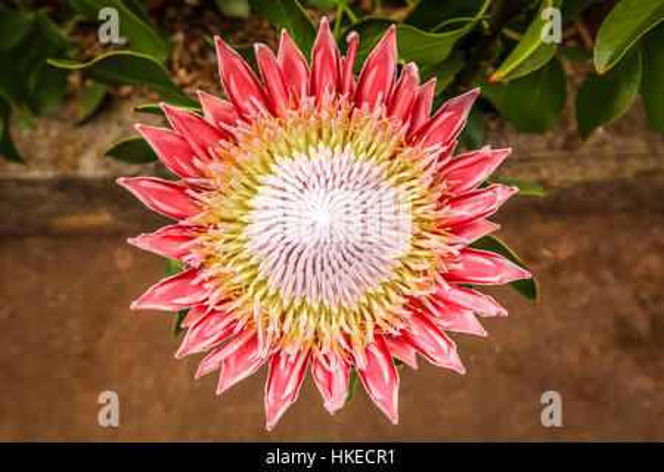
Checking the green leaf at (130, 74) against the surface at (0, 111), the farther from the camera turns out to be the surface at (0, 111).
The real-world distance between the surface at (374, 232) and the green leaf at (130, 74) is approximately fourteen centimetres.
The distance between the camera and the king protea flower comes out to thirty-seven centimetres.
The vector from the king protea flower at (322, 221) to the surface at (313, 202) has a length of one centimetre.
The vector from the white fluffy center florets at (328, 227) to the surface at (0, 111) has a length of twenty-five centimetres.
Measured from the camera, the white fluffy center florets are thirty-eight centimetres away.
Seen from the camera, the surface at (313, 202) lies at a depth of thirty-eight centimetres.
